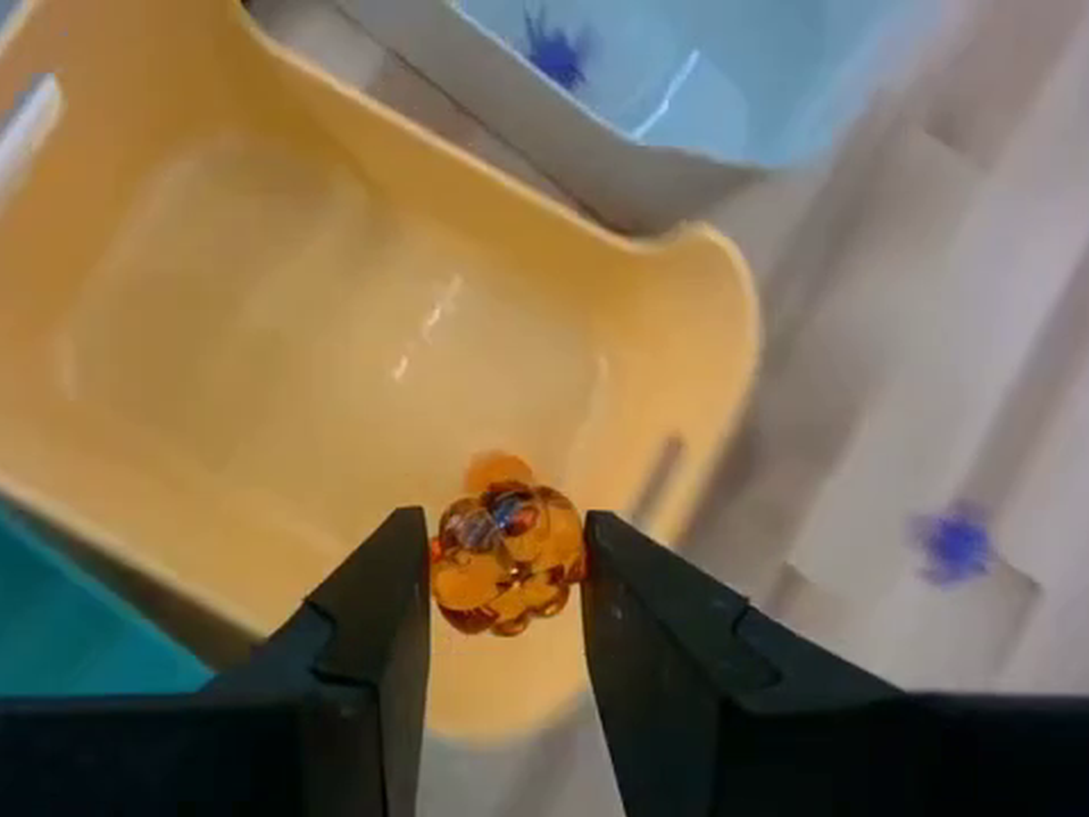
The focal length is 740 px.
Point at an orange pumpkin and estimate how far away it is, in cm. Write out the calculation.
Location: (503, 558)
Endpoints: (464, 631), (547, 485)
Apparent size = √((547 - 464)² + (631 - 485)²) = 168 px
Physical size ≈ 2.3 cm
Distance = focal length × physical size / apparent size = 740 × 2.3 / 168 = 10.1 cm
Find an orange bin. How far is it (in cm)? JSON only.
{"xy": [160, 342], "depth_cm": 24.8}
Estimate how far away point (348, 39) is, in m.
0.268
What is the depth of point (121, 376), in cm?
24.5
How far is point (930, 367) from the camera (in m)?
0.271
